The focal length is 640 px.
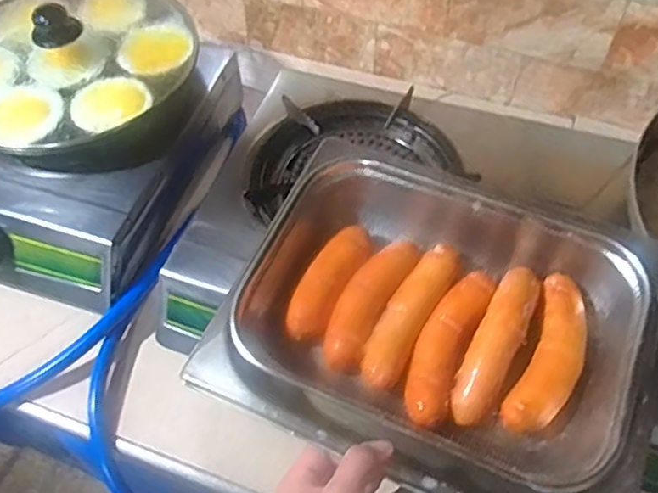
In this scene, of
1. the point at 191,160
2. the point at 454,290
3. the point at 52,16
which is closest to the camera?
the point at 454,290

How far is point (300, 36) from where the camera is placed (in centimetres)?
92.6

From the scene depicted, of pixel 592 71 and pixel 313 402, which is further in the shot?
pixel 592 71

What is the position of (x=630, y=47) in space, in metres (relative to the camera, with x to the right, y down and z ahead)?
(0.355, -0.234, 0.764)

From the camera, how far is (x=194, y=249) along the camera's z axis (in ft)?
2.148

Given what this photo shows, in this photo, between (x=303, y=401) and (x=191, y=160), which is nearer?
(x=303, y=401)

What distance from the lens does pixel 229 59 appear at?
819 millimetres

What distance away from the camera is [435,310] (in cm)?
52.9

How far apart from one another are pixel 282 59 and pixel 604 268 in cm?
60.8

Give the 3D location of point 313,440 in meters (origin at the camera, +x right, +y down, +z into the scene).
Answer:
(-0.011, 0.137, 0.447)

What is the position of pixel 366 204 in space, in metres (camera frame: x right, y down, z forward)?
(0.035, -0.039, 0.599)

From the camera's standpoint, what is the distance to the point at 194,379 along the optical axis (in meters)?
0.475

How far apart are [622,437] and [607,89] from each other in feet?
1.724

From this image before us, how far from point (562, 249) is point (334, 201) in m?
0.206

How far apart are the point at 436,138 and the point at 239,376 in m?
0.373

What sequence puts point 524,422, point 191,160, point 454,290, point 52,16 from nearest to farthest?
point 524,422, point 454,290, point 52,16, point 191,160

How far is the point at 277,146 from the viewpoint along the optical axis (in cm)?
72.1

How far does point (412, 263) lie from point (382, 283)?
0.032 meters

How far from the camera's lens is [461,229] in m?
0.600

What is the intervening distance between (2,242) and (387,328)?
0.434 metres

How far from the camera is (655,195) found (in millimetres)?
594

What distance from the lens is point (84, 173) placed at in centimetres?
69.1

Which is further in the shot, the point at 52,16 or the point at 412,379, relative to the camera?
the point at 52,16
